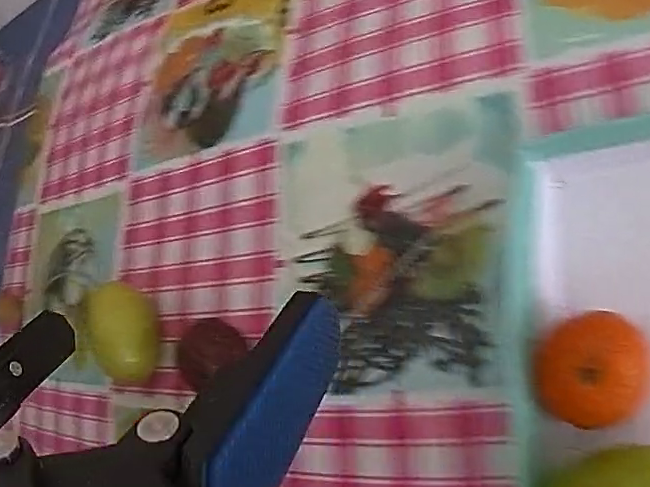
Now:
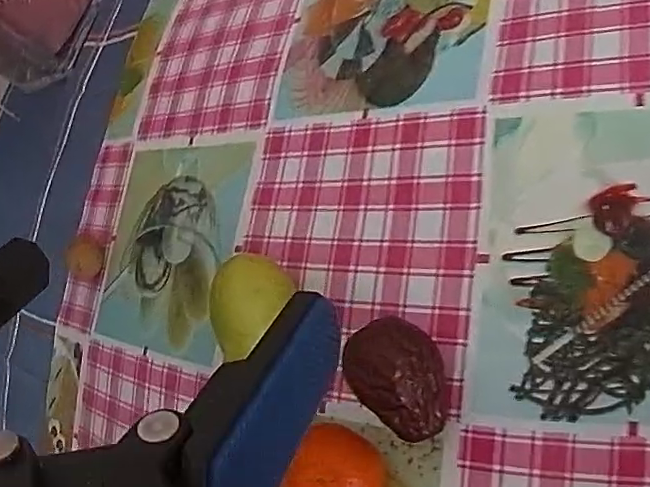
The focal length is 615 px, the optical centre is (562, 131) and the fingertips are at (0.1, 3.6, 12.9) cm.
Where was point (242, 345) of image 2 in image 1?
[117, 363]
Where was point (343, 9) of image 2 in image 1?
[179, 68]
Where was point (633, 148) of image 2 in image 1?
[384, 154]
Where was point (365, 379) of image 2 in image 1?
[195, 376]
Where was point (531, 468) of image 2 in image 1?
[327, 438]
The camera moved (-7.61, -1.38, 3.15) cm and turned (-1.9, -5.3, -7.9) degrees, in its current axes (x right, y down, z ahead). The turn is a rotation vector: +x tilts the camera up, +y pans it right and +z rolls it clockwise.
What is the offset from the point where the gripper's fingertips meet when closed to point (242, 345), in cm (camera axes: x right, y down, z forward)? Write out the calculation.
Match in image 1: (117, 363)
Lens distortion: too large to triangulate
Estimated depth ~ 19.9 cm
Right of the camera ~ -12.1 cm
Down from the camera ~ 8.1 cm
Offset = (right, down, depth) - fingertips = (-12.1, 8.1, 19.9) - (0.1, 3.6, 12.9) = (-12.2, 4.5, 7.0) cm
Is that point where the fingertips would close? no
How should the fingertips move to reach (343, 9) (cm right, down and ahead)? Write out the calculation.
Match in image 1: (179, 68)
Lens distortion: too large to triangulate
Estimated depth ~ 29.7 cm
Right of the camera ~ -11.2 cm
Down from the camera ~ -6.3 cm
Offset = (right, down, depth) - fingertips = (-11.2, -6.3, 29.7) - (0.1, 3.6, 12.9) = (-11.3, -9.9, 16.8) cm
Is that point where the fingertips would close? no
